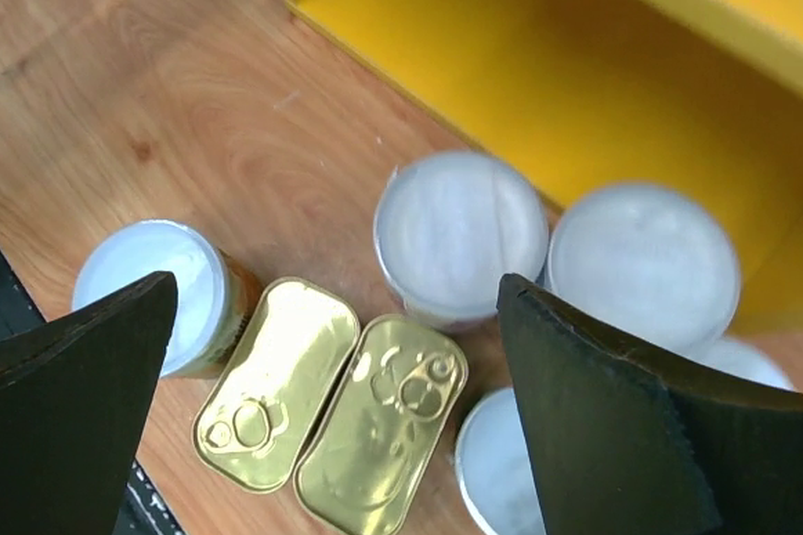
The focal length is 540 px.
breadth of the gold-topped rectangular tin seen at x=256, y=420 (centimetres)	5.2
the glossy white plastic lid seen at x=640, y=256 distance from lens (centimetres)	19.5
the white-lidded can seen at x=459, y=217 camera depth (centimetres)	20.2
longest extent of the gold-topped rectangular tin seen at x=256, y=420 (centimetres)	10.0
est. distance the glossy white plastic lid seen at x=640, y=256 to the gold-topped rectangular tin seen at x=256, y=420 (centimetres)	18.7
